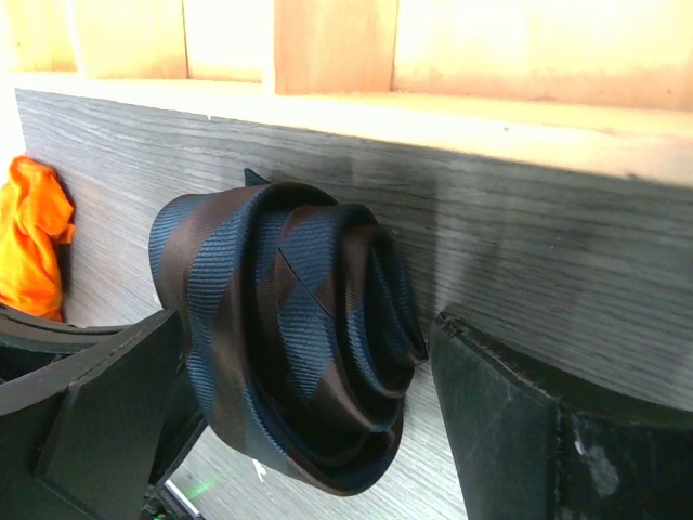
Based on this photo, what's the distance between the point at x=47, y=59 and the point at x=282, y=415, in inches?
approx 9.7 inches
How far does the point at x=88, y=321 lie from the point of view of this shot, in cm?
About 39.4 centimeters.
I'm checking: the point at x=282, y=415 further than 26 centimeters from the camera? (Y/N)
N
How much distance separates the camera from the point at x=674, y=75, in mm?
The camera is 96 millimeters from the point at x=674, y=75.
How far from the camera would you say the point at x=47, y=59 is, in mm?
249 millimeters, roughly.
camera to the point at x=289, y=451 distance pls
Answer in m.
Its depth is about 0.130 meters.
